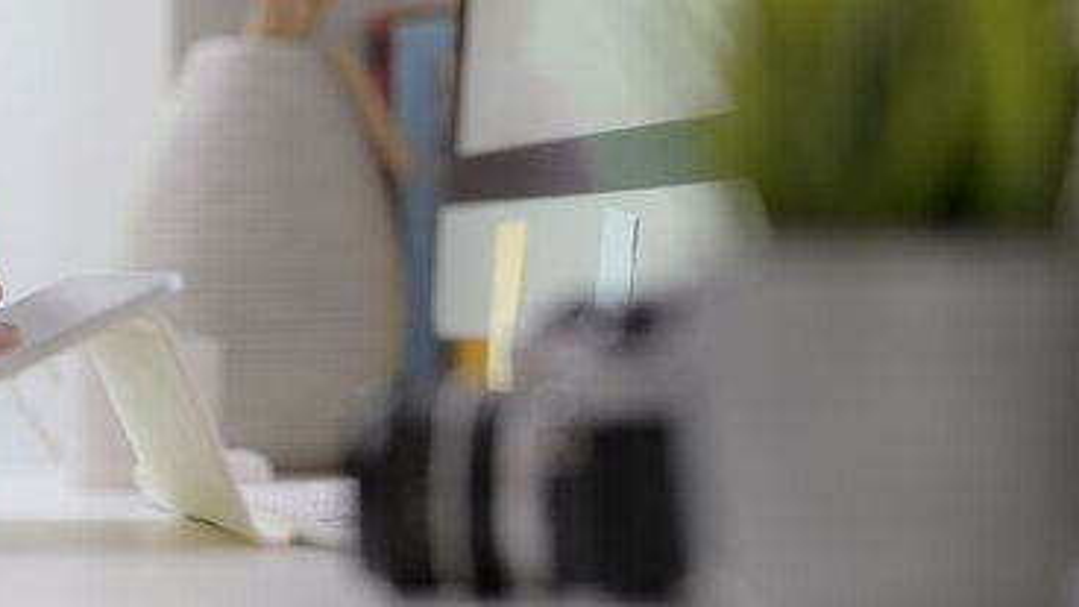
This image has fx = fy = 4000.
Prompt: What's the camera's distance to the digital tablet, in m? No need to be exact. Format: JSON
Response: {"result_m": 1.9}

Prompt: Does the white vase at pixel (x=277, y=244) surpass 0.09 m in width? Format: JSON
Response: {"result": true}

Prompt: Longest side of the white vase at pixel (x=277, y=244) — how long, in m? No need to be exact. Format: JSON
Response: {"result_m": 0.3}

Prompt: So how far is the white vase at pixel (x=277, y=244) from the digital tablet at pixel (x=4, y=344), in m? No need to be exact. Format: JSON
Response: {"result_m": 0.7}

